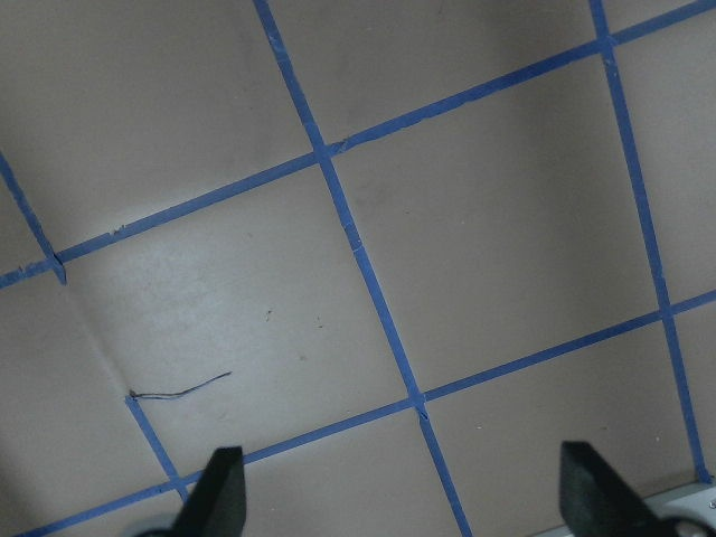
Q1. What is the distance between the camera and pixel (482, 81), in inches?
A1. 16.2 in

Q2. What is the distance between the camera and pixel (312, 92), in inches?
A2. 16.1 in

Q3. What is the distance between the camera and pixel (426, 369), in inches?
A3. 18.8 in

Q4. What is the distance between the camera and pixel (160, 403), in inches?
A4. 18.8 in

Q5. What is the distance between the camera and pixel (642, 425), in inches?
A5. 19.8 in

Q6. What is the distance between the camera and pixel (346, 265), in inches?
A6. 17.7 in

